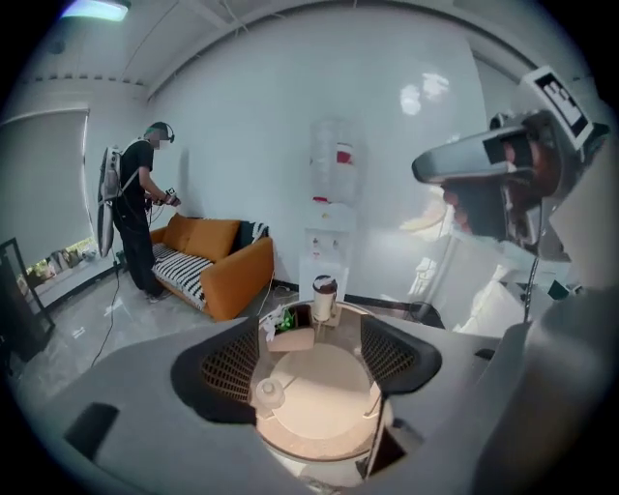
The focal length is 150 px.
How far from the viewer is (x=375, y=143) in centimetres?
77.7

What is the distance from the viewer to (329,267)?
84.4 centimetres

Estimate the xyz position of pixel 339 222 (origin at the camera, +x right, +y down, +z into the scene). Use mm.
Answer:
(153, -117, 729)

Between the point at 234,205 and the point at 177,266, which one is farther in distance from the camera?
the point at 234,205

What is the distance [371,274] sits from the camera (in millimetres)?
1101

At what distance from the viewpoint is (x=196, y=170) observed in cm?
121.1

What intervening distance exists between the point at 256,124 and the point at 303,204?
757mm

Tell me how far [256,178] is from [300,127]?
0.510 m

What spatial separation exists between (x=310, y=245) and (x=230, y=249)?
73.8 cm

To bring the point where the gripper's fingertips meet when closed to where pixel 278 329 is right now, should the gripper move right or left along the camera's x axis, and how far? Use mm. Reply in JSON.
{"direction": "left", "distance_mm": 105}

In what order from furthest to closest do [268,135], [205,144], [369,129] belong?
1. [205,144]
2. [268,135]
3. [369,129]

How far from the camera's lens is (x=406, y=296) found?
107.9cm

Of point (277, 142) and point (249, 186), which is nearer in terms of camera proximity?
point (277, 142)

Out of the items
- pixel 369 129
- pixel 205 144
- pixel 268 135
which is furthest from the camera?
pixel 205 144

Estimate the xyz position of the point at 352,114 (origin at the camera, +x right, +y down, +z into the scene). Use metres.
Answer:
(0.277, -0.855, 0.739)

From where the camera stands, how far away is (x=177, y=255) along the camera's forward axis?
1.090 m

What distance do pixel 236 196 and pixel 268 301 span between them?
975 millimetres

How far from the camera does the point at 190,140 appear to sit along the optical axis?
1.106 m

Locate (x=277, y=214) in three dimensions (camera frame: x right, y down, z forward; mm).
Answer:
(-262, -254, 1138)

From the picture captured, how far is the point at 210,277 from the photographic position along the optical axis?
26.29 inches

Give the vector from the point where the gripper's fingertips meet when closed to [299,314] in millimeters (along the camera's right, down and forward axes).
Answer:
(-43, 180, 355)

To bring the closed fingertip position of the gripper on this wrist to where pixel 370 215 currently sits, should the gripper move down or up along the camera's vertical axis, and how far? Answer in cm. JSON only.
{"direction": "up", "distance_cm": 26.6}

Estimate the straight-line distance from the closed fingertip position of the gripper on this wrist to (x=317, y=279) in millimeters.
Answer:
410

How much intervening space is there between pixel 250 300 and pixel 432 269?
1.432 metres

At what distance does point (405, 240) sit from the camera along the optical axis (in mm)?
941

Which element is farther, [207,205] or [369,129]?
[207,205]

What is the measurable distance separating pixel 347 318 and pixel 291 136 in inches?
46.64
